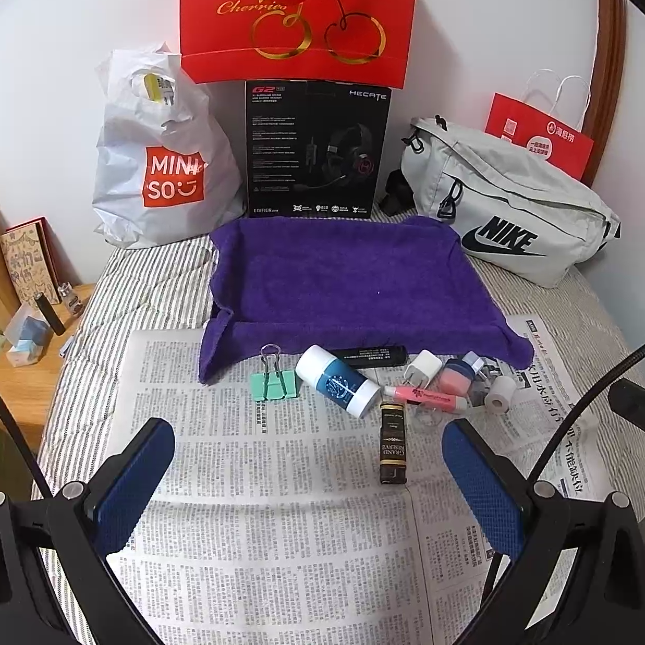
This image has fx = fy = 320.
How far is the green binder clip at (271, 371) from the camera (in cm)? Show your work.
Real span: about 3.5 cm
Endpoints: (254, 373), (291, 370)
Span in the image = sqrt((291 - 254)^2 + (373 - 370)^2) = 37 px
Depth = focal length * real span / span in the image = 320 * 3.5 / 37 = 30.3 cm
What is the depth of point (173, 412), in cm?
27.9
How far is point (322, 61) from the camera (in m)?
0.31
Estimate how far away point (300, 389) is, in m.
0.31
